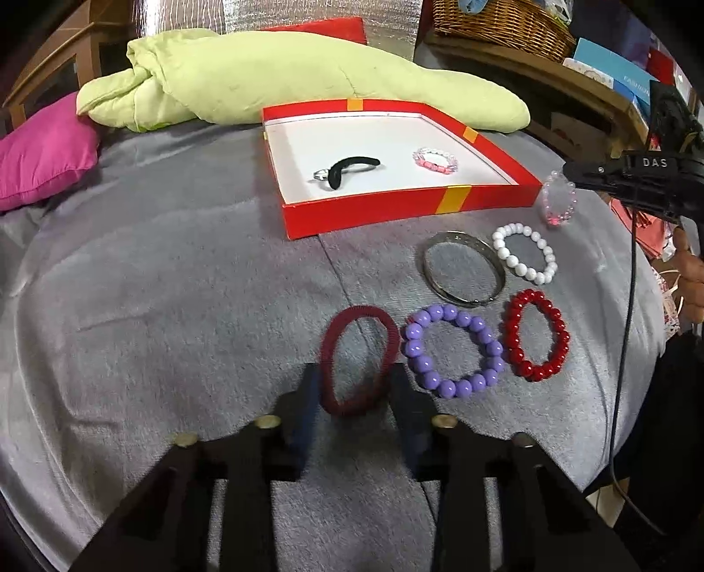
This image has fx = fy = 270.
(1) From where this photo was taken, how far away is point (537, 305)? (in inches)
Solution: The range from the camera to point (537, 305) is 6 in.
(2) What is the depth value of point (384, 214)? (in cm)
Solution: Point (384, 214) is at a depth of 19 cm.
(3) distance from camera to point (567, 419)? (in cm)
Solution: Point (567, 419) lies at roughly 12 cm from the camera.
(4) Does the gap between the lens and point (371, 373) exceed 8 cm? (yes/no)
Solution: yes
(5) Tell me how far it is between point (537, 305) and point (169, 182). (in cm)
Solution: The Euclidean distance from point (537, 305) to point (169, 182) measures 38 cm.
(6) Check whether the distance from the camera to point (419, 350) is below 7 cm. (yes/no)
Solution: no
